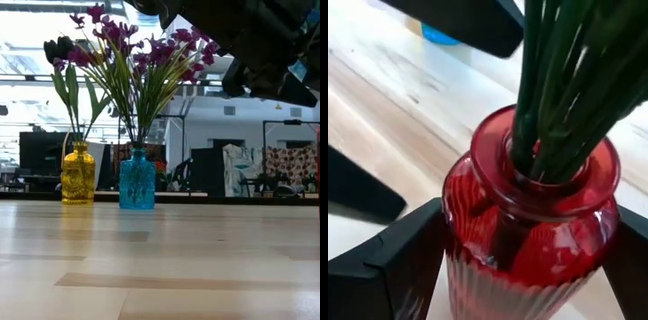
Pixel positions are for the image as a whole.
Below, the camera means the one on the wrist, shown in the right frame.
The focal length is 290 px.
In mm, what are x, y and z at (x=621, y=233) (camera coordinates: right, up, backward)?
(39, -21, -82)

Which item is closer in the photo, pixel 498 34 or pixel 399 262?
pixel 399 262

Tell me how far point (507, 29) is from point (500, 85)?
0.23m

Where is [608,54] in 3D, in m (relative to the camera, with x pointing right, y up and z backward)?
(0.022, 0.019, -0.051)

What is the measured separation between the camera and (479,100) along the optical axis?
0.944ft

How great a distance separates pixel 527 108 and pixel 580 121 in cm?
1.3

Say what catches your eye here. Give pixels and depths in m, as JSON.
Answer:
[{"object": "shoulder", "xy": [457, 244], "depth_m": 0.082}]

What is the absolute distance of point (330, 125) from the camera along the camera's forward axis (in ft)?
0.82

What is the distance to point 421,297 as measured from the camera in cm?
7.8

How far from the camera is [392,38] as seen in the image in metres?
0.35

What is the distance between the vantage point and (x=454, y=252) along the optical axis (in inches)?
3.40

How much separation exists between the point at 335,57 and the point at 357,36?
0.05 meters

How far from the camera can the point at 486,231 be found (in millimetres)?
79

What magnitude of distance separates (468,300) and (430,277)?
23 millimetres

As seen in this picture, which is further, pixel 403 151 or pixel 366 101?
pixel 366 101

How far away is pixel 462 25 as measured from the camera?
92 mm

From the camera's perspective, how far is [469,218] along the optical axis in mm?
81

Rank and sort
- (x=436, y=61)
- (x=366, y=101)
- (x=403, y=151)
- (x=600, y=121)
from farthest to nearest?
(x=436, y=61) → (x=366, y=101) → (x=403, y=151) → (x=600, y=121)
